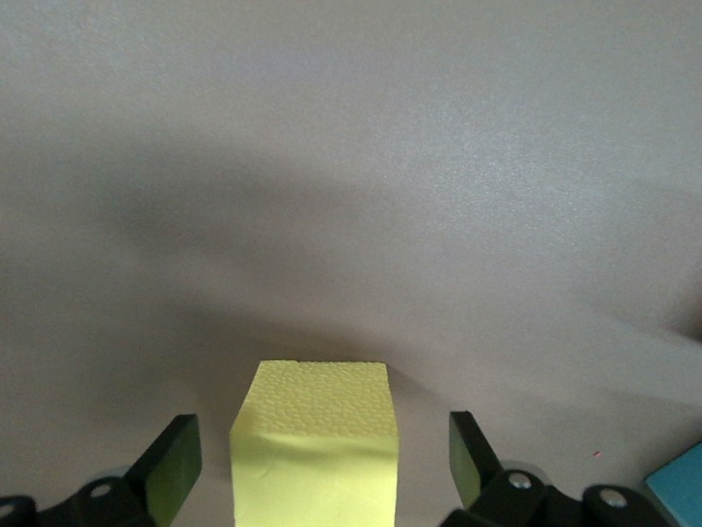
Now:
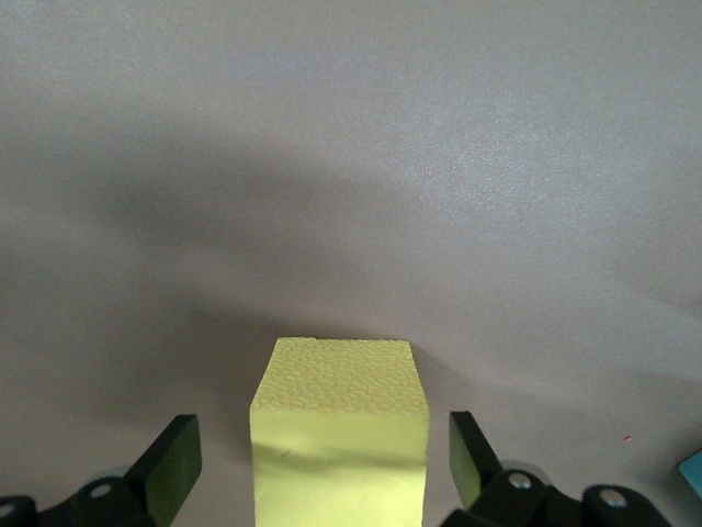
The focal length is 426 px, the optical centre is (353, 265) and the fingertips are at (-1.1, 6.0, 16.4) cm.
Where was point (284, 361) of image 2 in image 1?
[265, 385]
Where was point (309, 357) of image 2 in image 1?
[289, 380]
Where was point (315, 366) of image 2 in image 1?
[294, 389]
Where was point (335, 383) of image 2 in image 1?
[311, 407]
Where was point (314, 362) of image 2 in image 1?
[293, 386]
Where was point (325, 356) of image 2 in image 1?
[304, 379]
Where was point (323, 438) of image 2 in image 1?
[299, 458]
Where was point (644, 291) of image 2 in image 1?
[608, 314]
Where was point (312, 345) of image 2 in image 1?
[292, 368]
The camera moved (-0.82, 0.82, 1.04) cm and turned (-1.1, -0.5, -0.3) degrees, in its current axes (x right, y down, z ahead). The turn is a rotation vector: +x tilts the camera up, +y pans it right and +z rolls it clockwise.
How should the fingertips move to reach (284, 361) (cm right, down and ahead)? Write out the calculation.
Same point in image 1: (265, 385)
Lens distortion: small
Without the rotation = (265, 385) rotated by (1.1, 0.5, 0.3) degrees = (269, 376)
Shift in x = 269 - 284 = -15 px
Pixels from centre = 269 - 353 = -84 px
Depth = (focal length * move right - pixels from centre * move ahead) / shift = (426 * (-0.82) - (-84) * 1.04) / (-15) = (-349.32 - (-87.36)) / (-15) = -261.96 / (-15) = 17.5 cm
Right of the camera = (x - centre x) * depth / focal length = (284 - 353) * 17.5 / 426 = -2.8 cm
Down from the camera = (y - centre y) * depth / focal length = (361 - 265) * 17.5 / 426 = 3.9 cm
Offset = (right, down, depth) - fingertips = (-2.8, 3.9, 17.5) - (-1.1, 6.0, 16.4) = (-1.7, -2.1, 1.1) cm
Is that point where the fingertips would close? no
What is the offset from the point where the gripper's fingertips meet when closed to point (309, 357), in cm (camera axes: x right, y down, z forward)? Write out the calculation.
Same point in image 1: (289, 380)
Lens distortion: small, but the shift is too small to rely on once the turn is undone
Depth by eye ≈ 17.4 cm
Right of the camera = (x - centre x) * depth / focal length = (309 - 353) * 17.4 / 426 = -1.8 cm
Down from the camera = (y - centre y) * depth / focal length = (357 - 265) * 17.4 / 426 = 3.8 cm
Offset = (right, down, depth) - fingertips = (-1.8, 3.8, 17.4) - (-1.1, 6.0, 16.4) = (-0.7, -2.2, 1.0) cm
Is that point where the fingertips would close? no
